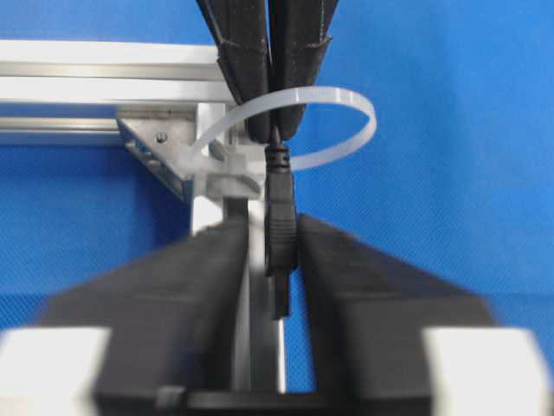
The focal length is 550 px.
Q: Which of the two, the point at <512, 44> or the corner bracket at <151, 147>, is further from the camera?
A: point at <512, 44>
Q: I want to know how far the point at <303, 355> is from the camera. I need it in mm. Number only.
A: 189
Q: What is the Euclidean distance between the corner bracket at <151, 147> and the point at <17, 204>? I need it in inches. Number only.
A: 2.3
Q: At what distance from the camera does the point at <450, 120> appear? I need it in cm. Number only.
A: 24.6
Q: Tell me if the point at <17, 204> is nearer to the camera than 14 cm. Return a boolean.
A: false
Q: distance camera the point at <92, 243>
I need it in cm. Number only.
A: 20.4
